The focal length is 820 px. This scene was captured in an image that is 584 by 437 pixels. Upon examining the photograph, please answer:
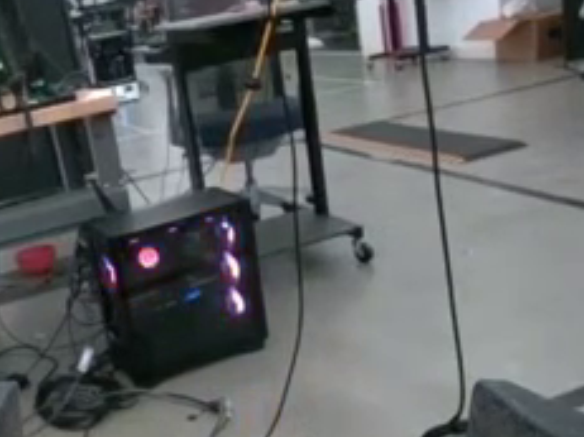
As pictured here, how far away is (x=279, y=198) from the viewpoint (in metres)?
2.883

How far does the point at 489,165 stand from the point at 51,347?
1.946m

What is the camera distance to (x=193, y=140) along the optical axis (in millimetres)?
2622

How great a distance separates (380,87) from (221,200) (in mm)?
2927

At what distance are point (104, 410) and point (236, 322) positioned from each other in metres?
0.426

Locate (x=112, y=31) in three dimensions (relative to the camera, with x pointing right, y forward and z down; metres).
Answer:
(-0.819, 3.670, -0.844)

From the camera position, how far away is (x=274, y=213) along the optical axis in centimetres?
288.8

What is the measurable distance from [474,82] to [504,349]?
305.7cm

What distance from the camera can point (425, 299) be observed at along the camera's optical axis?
2.345 m

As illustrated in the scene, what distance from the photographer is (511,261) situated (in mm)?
2508

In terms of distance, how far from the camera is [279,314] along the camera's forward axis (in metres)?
2.372

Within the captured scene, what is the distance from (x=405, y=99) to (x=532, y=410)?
453.6 cm

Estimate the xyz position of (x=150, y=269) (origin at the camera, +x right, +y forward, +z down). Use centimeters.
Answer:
(-36.5, 205.6, 12.9)

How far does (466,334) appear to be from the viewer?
2105 millimetres

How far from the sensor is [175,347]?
6.914 feet

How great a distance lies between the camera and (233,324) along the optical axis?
7.115 ft

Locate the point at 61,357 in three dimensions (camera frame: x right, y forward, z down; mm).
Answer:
(-643, 2199, 387)
